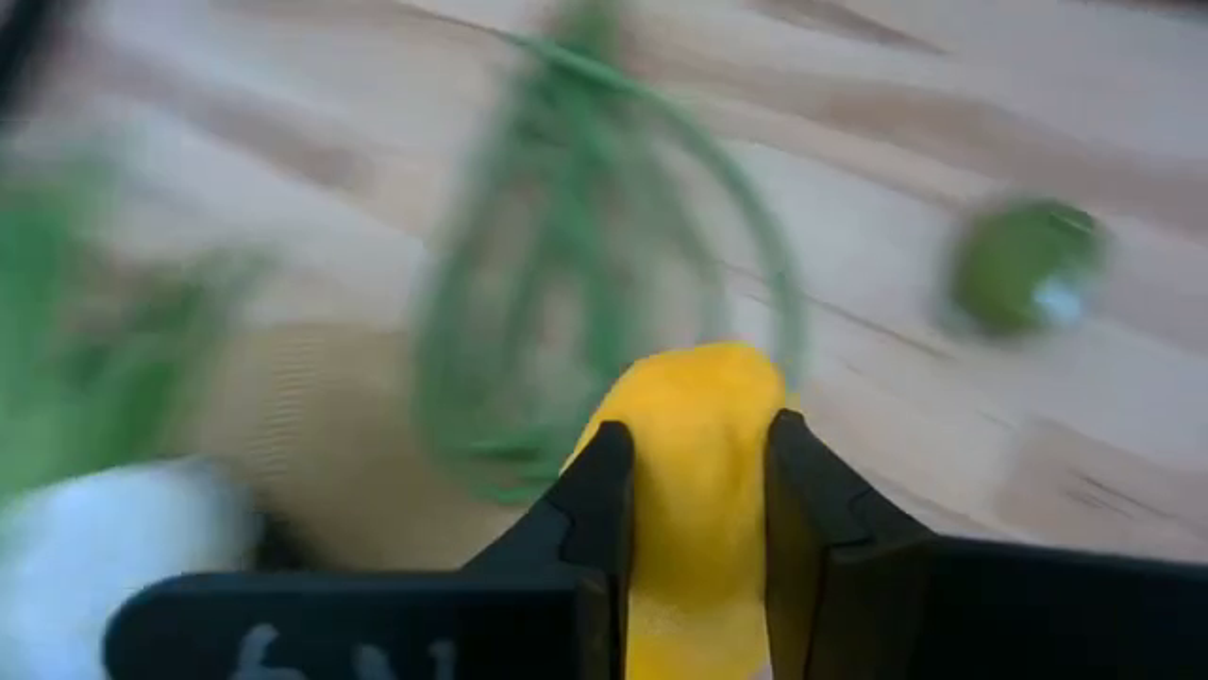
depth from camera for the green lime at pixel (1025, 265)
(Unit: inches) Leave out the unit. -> 8.4
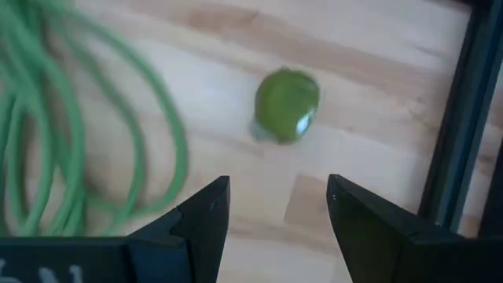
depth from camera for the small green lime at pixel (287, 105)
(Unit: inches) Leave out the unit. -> 7.1
